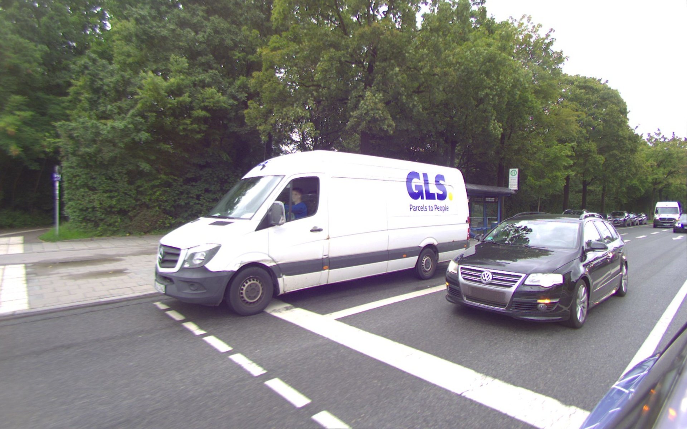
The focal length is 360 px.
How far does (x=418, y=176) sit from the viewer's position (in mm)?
7860

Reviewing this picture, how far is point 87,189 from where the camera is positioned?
13.1m

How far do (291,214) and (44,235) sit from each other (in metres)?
11.7

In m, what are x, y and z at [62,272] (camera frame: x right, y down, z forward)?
(-5.90, 1.29, 7.58)

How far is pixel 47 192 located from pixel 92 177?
7.97 metres

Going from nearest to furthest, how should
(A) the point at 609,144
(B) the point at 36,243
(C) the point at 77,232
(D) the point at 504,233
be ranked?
(D) the point at 504,233, (B) the point at 36,243, (C) the point at 77,232, (A) the point at 609,144

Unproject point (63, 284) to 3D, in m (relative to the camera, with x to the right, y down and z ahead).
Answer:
(-5.18, 1.34, 6.68)

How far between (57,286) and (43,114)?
63.0ft

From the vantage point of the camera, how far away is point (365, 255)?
656 cm

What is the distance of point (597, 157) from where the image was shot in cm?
2940

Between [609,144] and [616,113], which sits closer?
[616,113]

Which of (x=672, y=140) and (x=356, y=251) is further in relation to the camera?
(x=672, y=140)

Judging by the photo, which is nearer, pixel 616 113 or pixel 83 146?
pixel 83 146

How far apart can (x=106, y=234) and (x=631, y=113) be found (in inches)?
1791

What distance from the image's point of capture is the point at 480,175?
110 feet

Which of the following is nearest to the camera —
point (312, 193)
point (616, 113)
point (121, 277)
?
point (312, 193)

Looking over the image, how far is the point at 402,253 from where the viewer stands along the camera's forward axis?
7.23 metres

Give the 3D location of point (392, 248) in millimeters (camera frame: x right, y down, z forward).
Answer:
(1079, 733, 7124)

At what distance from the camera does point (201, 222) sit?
5586 mm

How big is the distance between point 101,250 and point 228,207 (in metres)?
6.61

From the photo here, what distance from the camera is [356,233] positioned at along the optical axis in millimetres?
6488

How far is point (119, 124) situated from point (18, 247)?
4810 millimetres

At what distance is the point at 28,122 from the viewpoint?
54.0 ft
